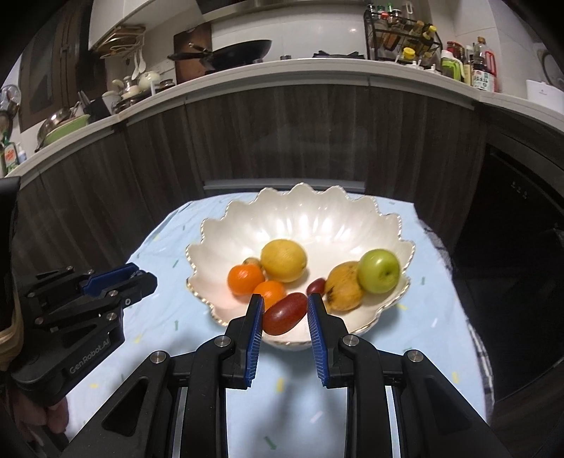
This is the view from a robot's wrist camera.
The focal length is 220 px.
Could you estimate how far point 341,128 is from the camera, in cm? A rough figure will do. Somewhere near 55cm.
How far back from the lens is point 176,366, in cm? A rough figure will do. Maybe 6cm.
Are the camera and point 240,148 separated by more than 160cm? nope
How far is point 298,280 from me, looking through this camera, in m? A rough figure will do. 0.28m, roughly.
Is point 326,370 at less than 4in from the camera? yep
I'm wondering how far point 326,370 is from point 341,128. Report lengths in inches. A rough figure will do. Around 25in, point to point.
